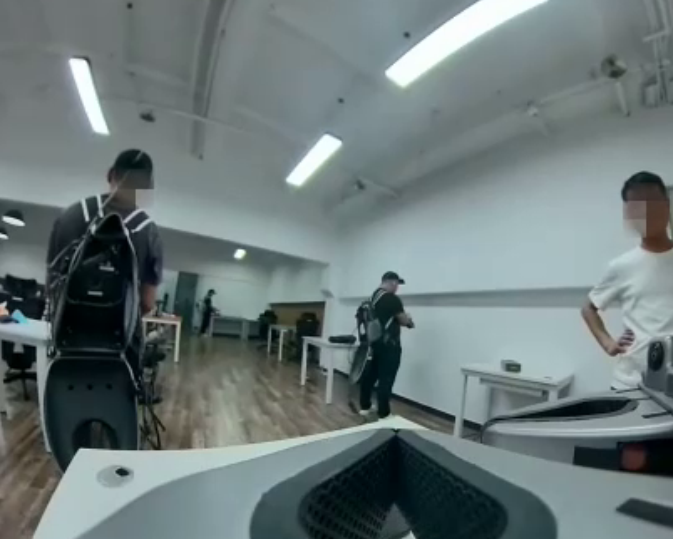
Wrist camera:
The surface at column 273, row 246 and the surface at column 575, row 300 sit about 4.3 meters from each other.
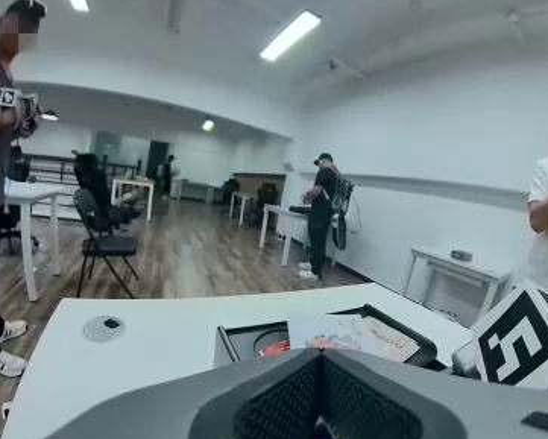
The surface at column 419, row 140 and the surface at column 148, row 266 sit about 3.3 meters from each other.
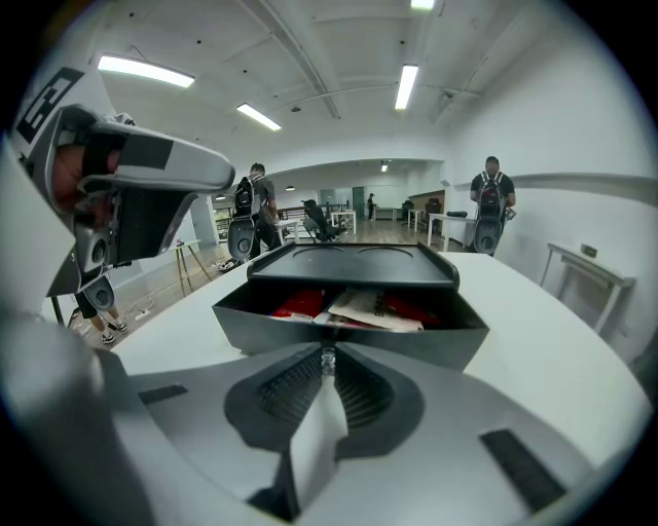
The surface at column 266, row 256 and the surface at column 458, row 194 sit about 4.5 meters from each other.
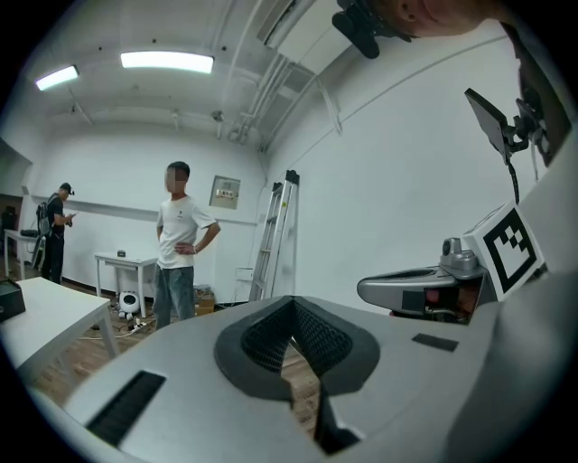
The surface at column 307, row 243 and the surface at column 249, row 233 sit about 1.4 meters from each other.
